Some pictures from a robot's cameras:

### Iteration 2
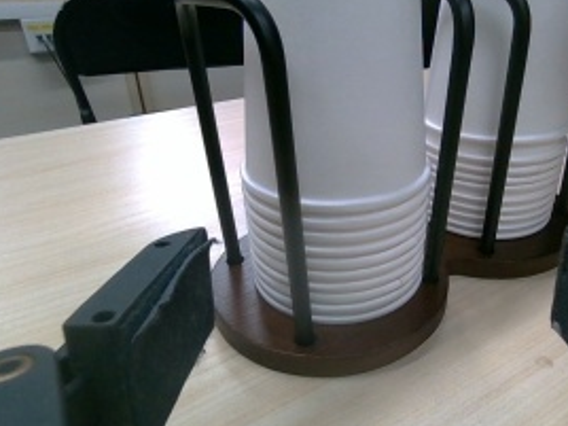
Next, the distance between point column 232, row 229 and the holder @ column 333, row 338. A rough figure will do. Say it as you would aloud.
Seven centimetres.

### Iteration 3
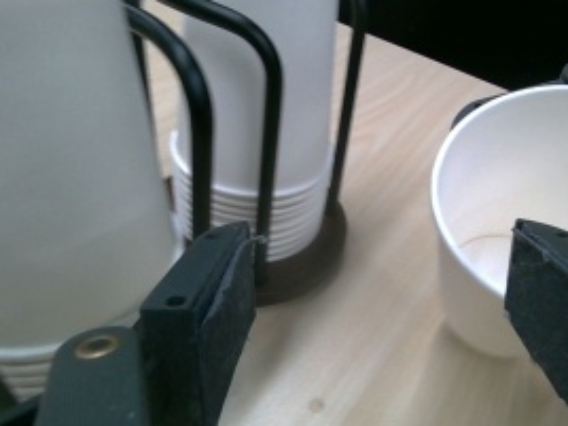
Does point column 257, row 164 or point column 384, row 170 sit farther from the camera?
Point column 384, row 170.
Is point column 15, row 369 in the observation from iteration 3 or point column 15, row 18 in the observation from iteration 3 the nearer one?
Point column 15, row 18 in the observation from iteration 3.
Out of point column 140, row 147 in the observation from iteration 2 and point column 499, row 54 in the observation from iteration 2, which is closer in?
Point column 499, row 54 in the observation from iteration 2.
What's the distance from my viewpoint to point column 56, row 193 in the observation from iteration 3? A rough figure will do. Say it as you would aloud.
Eleven centimetres.
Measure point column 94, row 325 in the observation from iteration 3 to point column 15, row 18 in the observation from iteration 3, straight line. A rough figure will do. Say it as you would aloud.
Eight centimetres.
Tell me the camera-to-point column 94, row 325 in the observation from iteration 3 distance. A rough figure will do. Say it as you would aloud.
Thirteen centimetres.
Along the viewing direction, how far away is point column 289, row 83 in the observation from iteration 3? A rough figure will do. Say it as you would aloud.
Seventeen centimetres.
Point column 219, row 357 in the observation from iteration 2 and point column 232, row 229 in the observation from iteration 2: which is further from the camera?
Point column 232, row 229 in the observation from iteration 2.
